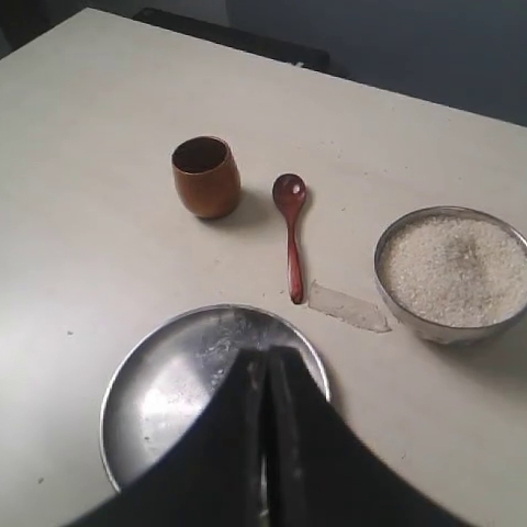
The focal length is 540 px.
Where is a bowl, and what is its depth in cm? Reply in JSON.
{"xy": [428, 329], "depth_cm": 45.1}
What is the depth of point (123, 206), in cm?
67.4
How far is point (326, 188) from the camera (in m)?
0.653
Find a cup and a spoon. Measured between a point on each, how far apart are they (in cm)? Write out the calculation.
Cup: pixel (205, 175), depth ≈ 57.6 cm
Spoon: pixel (289, 187), depth ≈ 64.5 cm
Offset in the image plane ≈ 9.1 cm
Depth offset = 64.5 − 57.6 = 6.9 cm
Straight-line distance = √(offset in the image plane² + depth offset²) = √(9.1² + 6.9²) = 11.4 cm
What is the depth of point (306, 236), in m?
0.607
